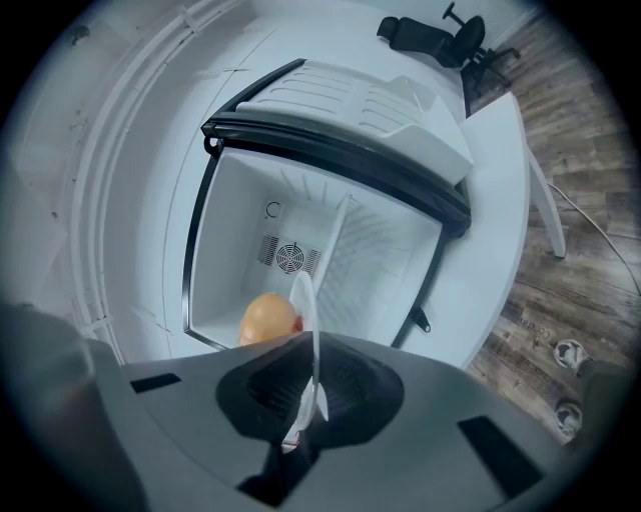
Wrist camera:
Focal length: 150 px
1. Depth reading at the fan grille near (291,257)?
44.1 cm.
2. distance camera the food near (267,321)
13.6 cm.
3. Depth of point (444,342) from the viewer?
19.4 cm.
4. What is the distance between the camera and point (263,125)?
16.3 cm.
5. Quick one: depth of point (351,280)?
46.0 cm.
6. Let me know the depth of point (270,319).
13.7 cm.
